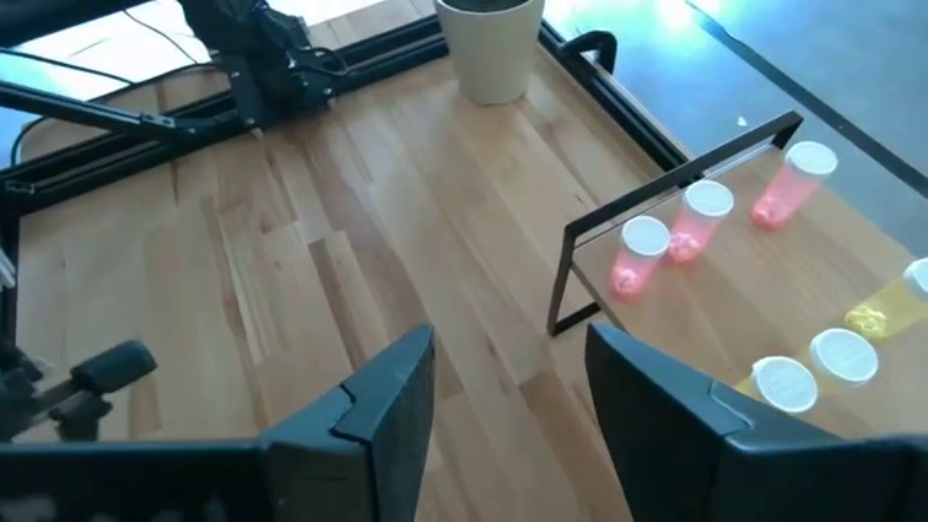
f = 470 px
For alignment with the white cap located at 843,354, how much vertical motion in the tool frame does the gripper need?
You need 64 millimeters down.
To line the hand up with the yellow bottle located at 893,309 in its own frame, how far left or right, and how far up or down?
It's 227 millimeters to the right and 62 millimeters down in the gripper's frame.
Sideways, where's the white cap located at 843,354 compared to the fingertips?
Looks like 166 millimeters to the right.
